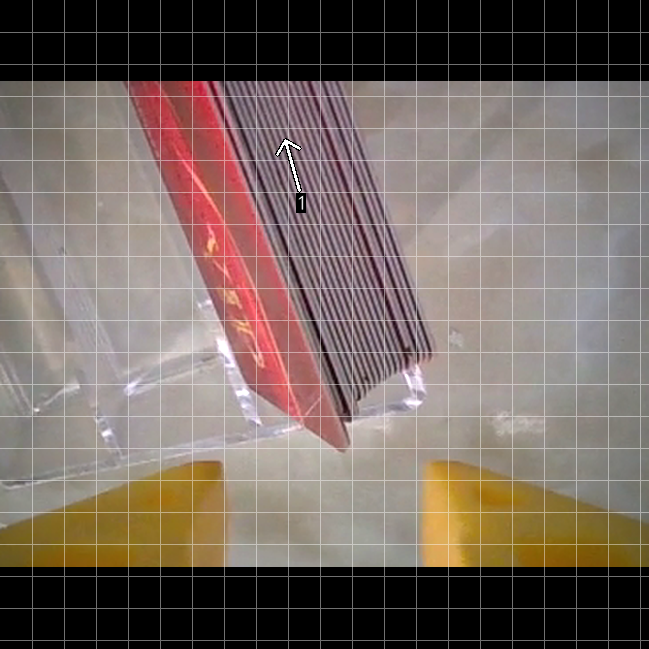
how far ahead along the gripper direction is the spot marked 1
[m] 0.027 metres.
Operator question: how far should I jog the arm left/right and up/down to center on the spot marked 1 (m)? 0.006 metres to the left, 0.041 metres up.
